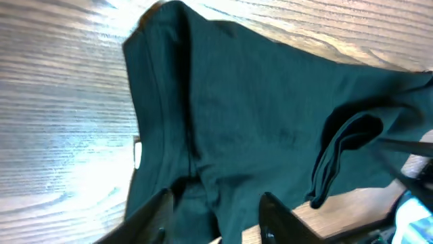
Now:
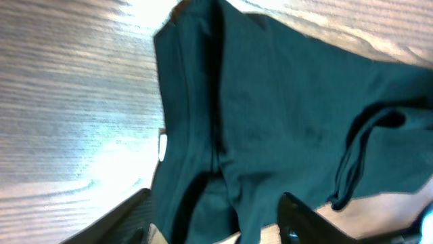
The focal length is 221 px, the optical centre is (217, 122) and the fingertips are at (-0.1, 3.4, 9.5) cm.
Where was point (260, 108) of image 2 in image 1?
[233, 111]
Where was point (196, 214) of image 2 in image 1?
[176, 220]
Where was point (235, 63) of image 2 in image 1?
[205, 69]
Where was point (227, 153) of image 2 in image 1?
[202, 157]
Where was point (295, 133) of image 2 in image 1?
[269, 136]
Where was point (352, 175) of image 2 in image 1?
[327, 174]
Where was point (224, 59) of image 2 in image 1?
[195, 65]
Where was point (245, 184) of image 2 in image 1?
[223, 187]
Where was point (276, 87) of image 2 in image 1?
[248, 91]
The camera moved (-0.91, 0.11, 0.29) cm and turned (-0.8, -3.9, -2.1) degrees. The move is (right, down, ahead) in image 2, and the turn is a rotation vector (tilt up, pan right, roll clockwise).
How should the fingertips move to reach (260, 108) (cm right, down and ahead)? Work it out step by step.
In image 1: (233, 111)
Lens distortion: small
Corrected for the turn = (233, 111) rotated by (0.8, 3.9, 2.1) degrees = (249, 109)
Parallax in x = 249 - 260 = -11 px
Pixels from centre = 249 - 217 = 32 px
Depth = (focal length * move right - pixels from centre * move ahead) / parallax = (221 * (-0.91) - 32 * 0.29) / (-11) = (-201.11 - 9.28) / (-11) = -210.39 / (-11) = 19.1 cm
Right of the camera = (x - centre x) * depth / focal length = (260 - 217) * 19.1 / 221 = 3.7 cm
Down from the camera = (y - centre y) * depth / focal length = (108 - 122) * 19.1 / 221 = -1.2 cm
From the fingertips = (right, down, depth) - fingertips = (3.7, -1.2, 19.1) - (-0.1, 3.4, 9.5) = (3.8, -4.6, 9.6) cm
Between the fingers? no
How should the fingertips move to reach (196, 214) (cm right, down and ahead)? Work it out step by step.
In image 1: (176, 220)
Lens distortion: small
Corrected for the turn = (176, 220) rotated by (0.8, 3.9, 2.1) degrees = (188, 214)
Parallax in x = 188 - 196 = -8 px, too small to triangulate
Depth by eye ≈ 22.7 cm
Right of the camera = (x - centre x) * depth / focal length = (196 - 217) * 22.7 / 221 = -2.2 cm
Down from the camera = (y - centre y) * depth / focal length = (214 - 122) * 22.7 / 221 = 9.4 cm
From the fingertips = (right, down, depth) - fingertips = (-2.2, 9.4, 22.7) - (-0.1, 3.4, 9.5) = (-2.1, 6.0, 13.2) cm
Between the fingers? no
